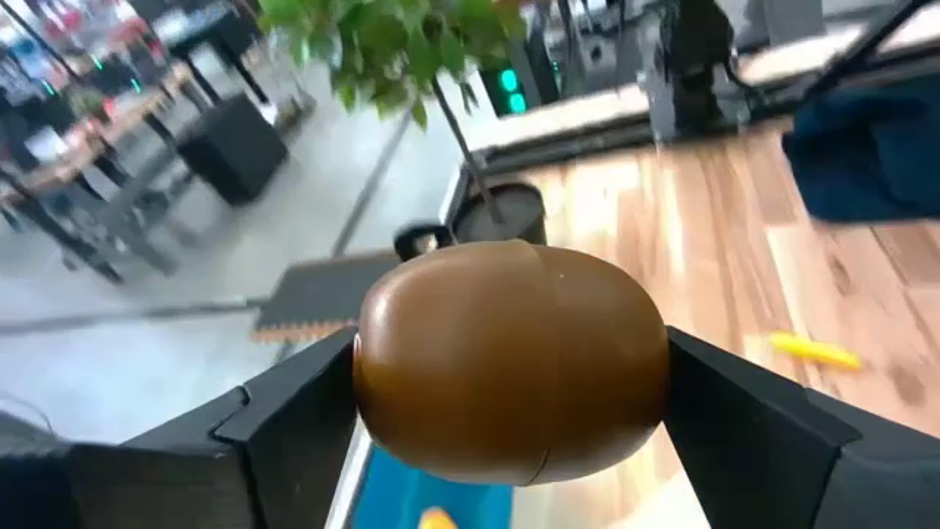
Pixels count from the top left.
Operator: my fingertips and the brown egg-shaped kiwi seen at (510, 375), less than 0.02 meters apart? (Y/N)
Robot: N
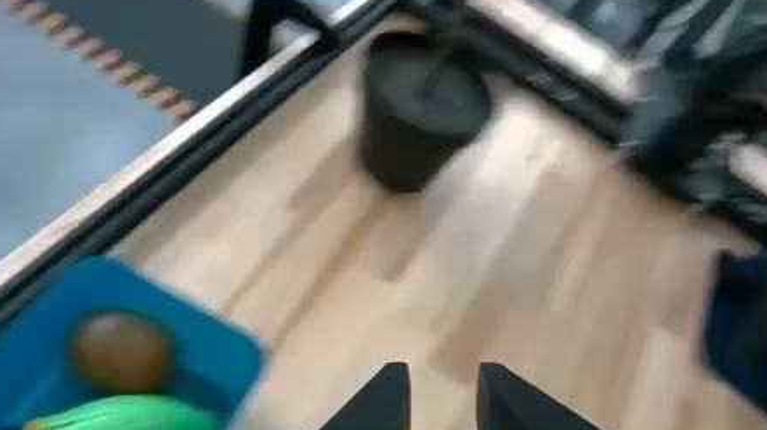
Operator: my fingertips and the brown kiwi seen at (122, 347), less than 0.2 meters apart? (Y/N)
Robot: N
